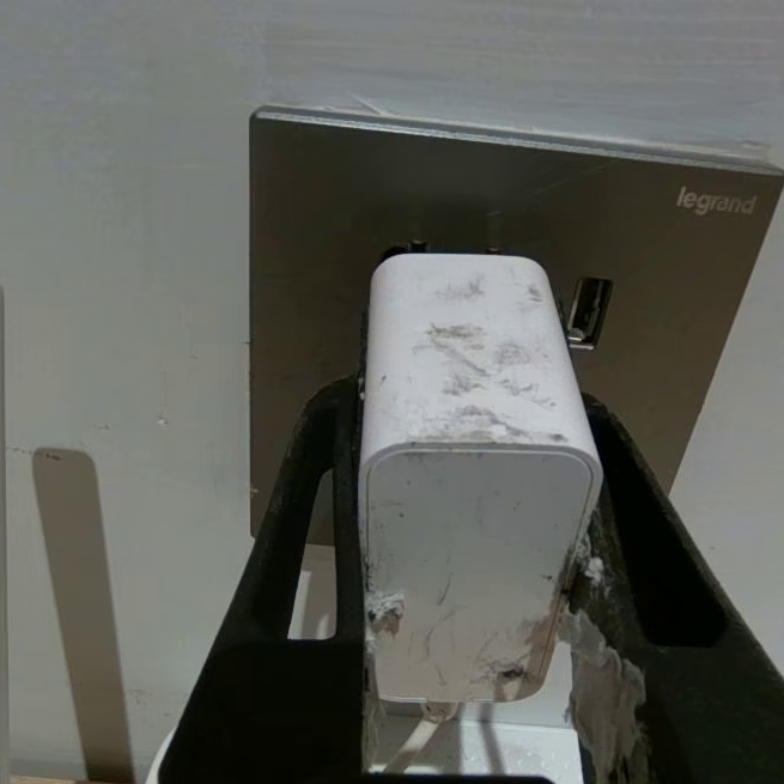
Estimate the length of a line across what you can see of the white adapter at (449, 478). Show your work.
Physical span ≈ 3.0 cm
Edges: (359, 478), (601, 478)
Apparent span = 601 - 359 = 242 px
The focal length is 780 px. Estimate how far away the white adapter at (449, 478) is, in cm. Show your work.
Depth = focal length × physical span / apparent span = 780 × 3.0 / 242 = 9.7 cm
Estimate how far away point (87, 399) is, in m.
0.163
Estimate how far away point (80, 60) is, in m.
0.130
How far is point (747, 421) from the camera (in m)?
0.161
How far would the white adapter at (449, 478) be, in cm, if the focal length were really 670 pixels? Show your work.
Depth = focal length × physical span / apparent span = 670 × 3.0 / 242 = 8.3 cm
